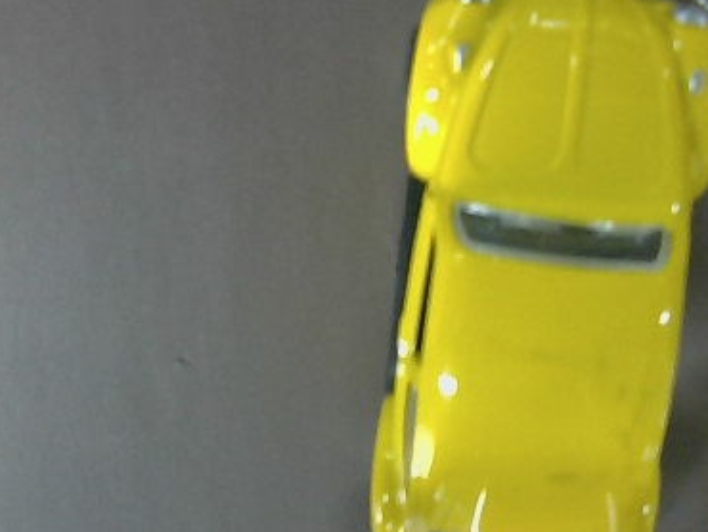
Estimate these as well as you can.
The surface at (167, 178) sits 16.0 cm from the camera.
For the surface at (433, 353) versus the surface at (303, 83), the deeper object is the surface at (303, 83).
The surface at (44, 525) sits 17.2 cm from the camera.
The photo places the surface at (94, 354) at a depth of 16.6 cm.
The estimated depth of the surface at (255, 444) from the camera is 16.5 cm.
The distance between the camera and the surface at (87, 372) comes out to 16.6 cm.
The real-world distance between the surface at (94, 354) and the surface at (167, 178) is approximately 3.5 cm.
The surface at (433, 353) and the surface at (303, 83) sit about 5.5 cm from each other.
